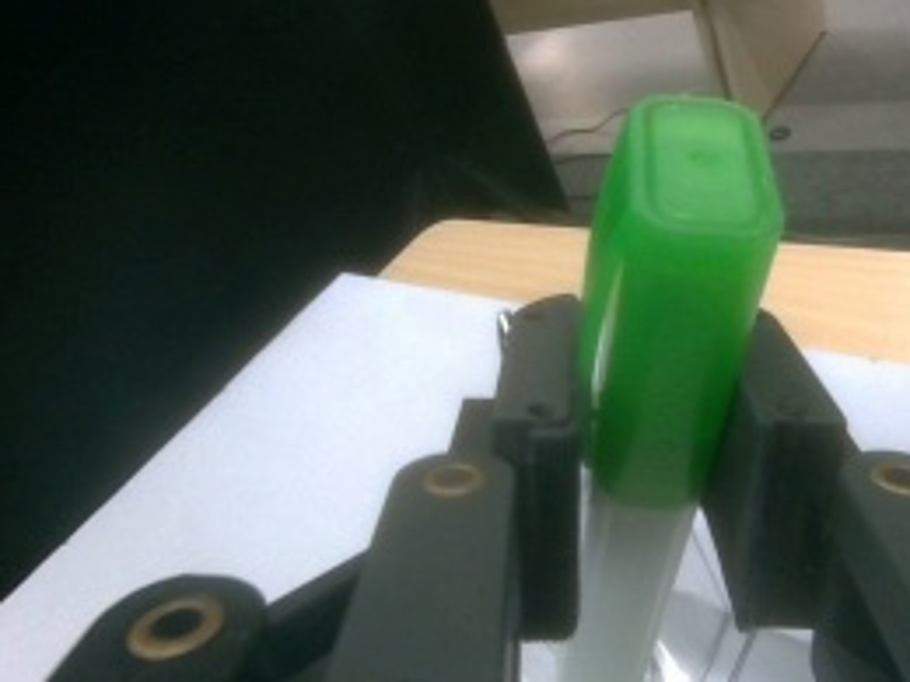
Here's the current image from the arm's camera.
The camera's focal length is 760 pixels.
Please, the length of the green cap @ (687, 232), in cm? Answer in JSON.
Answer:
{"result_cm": 4.6}
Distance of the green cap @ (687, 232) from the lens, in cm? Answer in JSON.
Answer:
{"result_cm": 7.1}
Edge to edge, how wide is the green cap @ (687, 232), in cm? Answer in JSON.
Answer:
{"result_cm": 1.8}
